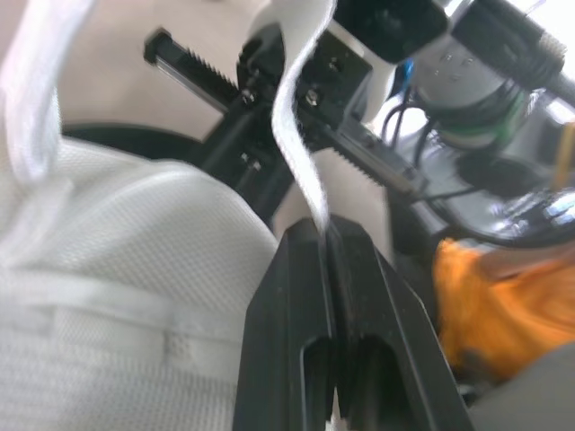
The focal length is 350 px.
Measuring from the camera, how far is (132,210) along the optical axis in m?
0.08

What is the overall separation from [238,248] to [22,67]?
56mm

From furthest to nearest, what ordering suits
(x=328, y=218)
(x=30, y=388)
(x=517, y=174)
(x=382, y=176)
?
(x=517, y=174)
(x=382, y=176)
(x=328, y=218)
(x=30, y=388)

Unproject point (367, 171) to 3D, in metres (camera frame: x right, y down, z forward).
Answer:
(0.028, -0.016, 0.129)

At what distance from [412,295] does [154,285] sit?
0.05 meters

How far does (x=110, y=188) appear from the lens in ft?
0.26

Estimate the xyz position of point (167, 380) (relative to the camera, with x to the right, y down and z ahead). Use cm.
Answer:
(-2.4, 3.3, 7.0)

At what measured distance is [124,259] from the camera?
0.07 metres

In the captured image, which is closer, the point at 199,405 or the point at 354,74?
the point at 199,405

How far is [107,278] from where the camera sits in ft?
0.23

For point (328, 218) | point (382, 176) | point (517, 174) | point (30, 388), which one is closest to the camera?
point (30, 388)

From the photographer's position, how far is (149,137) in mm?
136

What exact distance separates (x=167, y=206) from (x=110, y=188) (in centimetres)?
1.3

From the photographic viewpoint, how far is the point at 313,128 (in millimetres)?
120

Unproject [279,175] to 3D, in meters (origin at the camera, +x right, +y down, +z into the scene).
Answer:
(-0.003, -0.013, 0.120)

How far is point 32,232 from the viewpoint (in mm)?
66

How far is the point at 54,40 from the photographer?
0.06 metres

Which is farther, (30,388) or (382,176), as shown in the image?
(382,176)

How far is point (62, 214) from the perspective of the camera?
0.230 ft

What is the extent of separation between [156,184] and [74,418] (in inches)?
1.95

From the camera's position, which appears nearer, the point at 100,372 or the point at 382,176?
the point at 100,372

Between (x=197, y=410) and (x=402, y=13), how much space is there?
10.5cm
